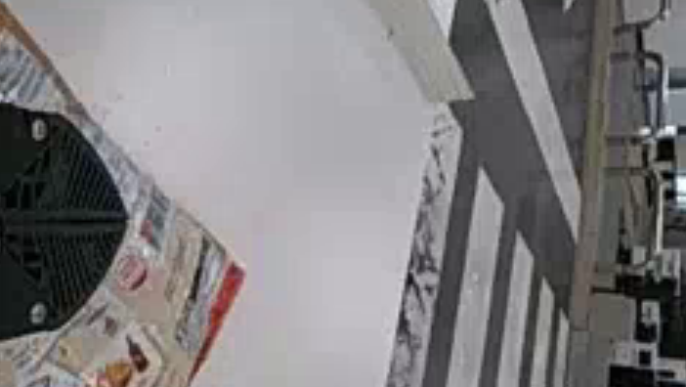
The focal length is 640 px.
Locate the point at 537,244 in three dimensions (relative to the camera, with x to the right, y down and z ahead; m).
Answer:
(1.455, 0.388, 4.827)

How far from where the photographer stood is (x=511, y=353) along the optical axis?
4.135 meters

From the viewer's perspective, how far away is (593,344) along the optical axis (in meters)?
6.899

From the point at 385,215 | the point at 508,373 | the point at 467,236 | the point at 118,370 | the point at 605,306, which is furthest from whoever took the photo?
the point at 605,306

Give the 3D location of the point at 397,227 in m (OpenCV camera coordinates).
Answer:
(0.054, 0.034, 0.646)

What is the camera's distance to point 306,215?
495 millimetres

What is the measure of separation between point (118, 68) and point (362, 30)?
294mm

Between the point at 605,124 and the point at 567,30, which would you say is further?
the point at 605,124

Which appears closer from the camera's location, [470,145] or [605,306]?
[470,145]

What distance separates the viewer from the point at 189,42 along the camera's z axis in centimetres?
37.8

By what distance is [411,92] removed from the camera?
0.678 metres

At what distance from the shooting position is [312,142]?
0.502 m

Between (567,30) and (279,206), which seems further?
(567,30)

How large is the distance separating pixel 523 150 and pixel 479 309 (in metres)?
1.372

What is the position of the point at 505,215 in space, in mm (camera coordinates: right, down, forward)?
(1006, 139, 4005)

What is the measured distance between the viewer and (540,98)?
488.2 centimetres

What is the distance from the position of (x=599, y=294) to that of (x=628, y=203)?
3365 mm

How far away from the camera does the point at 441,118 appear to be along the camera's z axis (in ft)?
9.638

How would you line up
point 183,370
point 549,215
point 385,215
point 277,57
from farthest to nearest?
point 549,215, point 385,215, point 277,57, point 183,370

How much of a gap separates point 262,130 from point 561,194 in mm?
5624

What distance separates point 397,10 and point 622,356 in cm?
887.6

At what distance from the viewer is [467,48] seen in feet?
10.799

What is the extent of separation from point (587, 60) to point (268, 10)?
7076 millimetres
